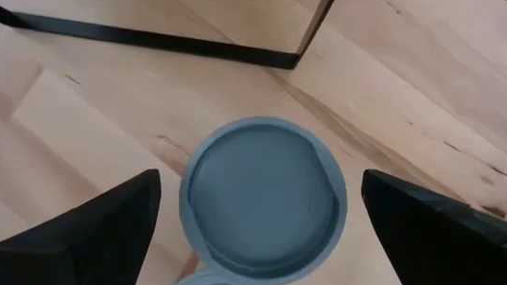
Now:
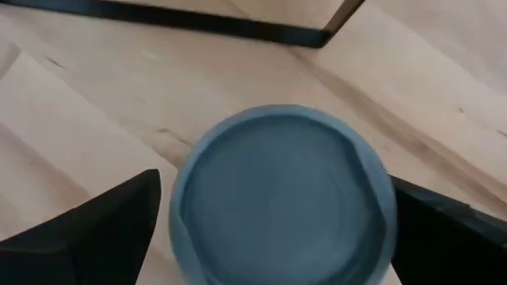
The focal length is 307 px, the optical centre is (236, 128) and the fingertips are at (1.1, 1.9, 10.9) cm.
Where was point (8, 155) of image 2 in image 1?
[32, 155]
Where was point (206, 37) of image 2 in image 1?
[198, 59]
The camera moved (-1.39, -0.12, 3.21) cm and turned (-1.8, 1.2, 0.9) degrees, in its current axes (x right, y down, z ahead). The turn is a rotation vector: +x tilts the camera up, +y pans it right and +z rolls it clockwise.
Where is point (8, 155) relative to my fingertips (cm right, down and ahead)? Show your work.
Same point in image 1: (32, 155)
Lens distortion: small
Without the rotation = (32, 155) rotated by (1.8, -1.2, -0.9) degrees = (23, 149)
Parallax in x = 23 - 8 = 15 px
Pixels from centre = 23 - 236 = -213 px
Depth = (focal length · move right - pixels from centre · move ahead) / parallax = (307 · (-1.39) - (-213) · 3.21) / 15 = (-426.73 - (-683.73)) / 15 = 257 / 15 = 17.1 cm
Right of the camera ≈ -12.9 cm
Down from the camera ≈ 1.6 cm
Offset = (right, down, depth) - fingertips = (-12.9, 1.6, 17.1) - (1.1, 1.9, 10.9) = (-14.0, -0.3, 6.2) cm
Is that point where the fingertips would close? no
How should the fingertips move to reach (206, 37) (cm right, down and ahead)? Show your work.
Same point in image 1: (198, 59)
Lens distortion: small
Without the rotation = (198, 59) rotated by (1.8, -1.2, -0.9) degrees = (190, 49)
Parallax in x = 190 - 206 = -16 px
Pixels from centre = 190 - 236 = -46 px
Depth = (focal length · move right - pixels from centre · move ahead) / parallax = (307 · (-1.39) - (-46) · 3.21) / (-16) = (-426.73 - (-147.66)) / (-16) = -279.07 / (-16) = 17.4 cm
Right of the camera = (x - centre x) · depth / focal length = (206 - 236) · 17.4 / 307 = -1.7 cm
Down from the camera = (y - centre y) · depth / focal length = (37 - 128) · 17.4 / 307 = -5.2 cm
Offset = (right, down, depth) - fingertips = (-1.7, -5.2, 17.4) - (1.1, 1.9, 10.9) = (-2.8, -7.1, 6.5) cm
Is that point where the fingertips would close? no
